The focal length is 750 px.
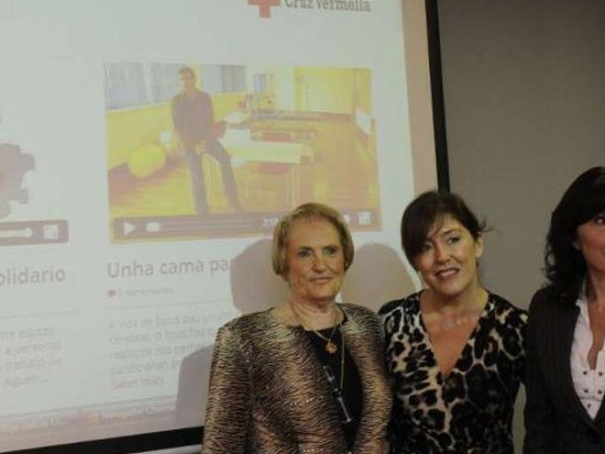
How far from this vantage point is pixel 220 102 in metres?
2.36

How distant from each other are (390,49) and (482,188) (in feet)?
2.38

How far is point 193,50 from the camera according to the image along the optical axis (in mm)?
2333

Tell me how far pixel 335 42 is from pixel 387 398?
119 centimetres

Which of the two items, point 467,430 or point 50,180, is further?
point 50,180

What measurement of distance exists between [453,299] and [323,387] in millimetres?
400

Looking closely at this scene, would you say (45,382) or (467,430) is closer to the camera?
(467,430)

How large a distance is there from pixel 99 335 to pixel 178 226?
0.39 metres

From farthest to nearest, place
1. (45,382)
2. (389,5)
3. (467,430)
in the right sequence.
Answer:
1. (389,5)
2. (45,382)
3. (467,430)

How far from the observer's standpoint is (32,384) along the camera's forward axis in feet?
6.98

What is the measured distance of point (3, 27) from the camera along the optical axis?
2.16 metres

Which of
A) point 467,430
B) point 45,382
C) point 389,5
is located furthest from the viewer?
point 389,5

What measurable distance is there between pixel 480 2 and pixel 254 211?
134 cm

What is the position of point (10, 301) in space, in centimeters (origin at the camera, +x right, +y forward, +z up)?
(-80, 212, -20)

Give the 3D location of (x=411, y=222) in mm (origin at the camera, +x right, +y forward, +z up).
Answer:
(277, 1911, 12)

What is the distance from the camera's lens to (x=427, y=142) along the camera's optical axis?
2.56m

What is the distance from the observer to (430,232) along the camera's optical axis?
1.88 meters

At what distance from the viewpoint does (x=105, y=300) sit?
2204mm

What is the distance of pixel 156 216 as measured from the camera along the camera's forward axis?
2272 mm

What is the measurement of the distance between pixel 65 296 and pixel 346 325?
807 mm

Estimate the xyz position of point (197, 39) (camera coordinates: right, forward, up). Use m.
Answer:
(-0.32, 2.34, 0.58)

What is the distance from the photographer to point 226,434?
6.14 ft

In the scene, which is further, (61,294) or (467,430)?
(61,294)
